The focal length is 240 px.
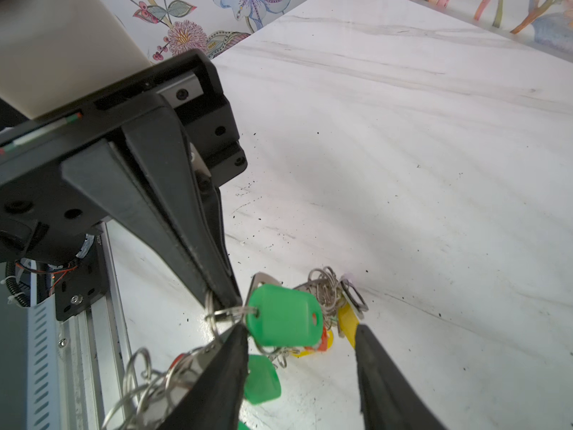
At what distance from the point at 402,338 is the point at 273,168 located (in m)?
0.26

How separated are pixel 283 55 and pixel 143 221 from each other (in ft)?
1.67

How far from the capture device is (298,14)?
54.4 cm

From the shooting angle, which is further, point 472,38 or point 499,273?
point 472,38

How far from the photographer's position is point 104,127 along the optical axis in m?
0.10

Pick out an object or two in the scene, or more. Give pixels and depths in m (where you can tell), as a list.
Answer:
- small split ring (224, 314)
- green-tagged key (283, 314): 0.094 m

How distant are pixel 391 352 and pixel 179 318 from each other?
0.24 metres

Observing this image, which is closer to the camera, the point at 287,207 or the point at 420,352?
the point at 420,352

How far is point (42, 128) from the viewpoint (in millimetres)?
99

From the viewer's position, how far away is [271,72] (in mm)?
473

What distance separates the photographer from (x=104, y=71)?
100 mm

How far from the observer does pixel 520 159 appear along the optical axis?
283 mm

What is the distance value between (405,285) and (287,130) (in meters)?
0.28

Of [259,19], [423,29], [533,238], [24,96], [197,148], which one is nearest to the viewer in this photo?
[24,96]

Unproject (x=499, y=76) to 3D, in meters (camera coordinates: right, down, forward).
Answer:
(0.325, -0.197, 0.341)

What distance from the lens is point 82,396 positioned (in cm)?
29.7

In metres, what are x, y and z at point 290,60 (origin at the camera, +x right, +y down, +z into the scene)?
(0.010, -0.297, 0.477)

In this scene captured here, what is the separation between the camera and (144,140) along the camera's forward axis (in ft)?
0.32
